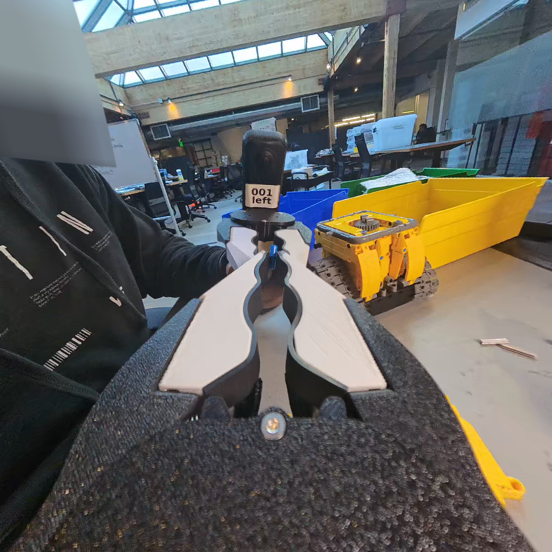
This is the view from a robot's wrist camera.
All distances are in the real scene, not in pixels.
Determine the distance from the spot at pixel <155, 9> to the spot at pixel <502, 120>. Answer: 21.9 feet
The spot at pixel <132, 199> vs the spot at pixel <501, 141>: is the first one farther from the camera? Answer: no
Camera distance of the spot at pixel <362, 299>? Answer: 0.9 feet
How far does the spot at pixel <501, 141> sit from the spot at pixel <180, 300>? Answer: 19.9 feet
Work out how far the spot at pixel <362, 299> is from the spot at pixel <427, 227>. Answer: 0.5 feet
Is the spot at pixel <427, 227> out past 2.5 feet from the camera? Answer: no
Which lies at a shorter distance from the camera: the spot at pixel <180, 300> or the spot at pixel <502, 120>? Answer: the spot at pixel <180, 300>
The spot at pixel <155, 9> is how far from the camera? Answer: 14.5 feet
